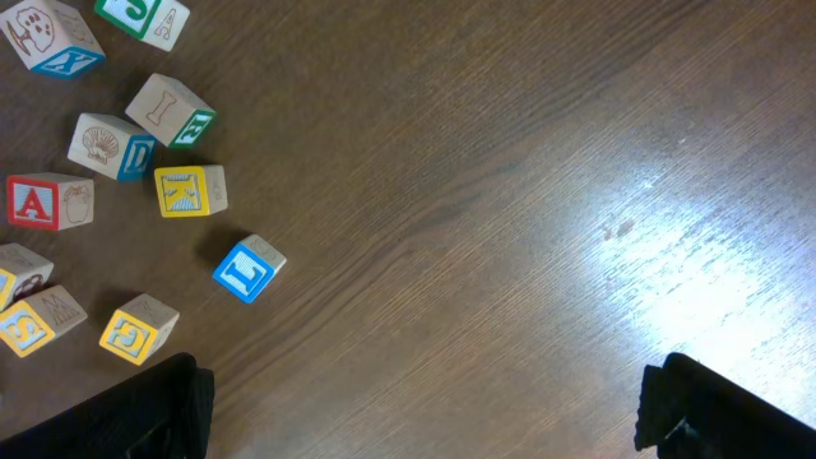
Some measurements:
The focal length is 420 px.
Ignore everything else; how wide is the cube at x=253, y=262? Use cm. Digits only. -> 4.0
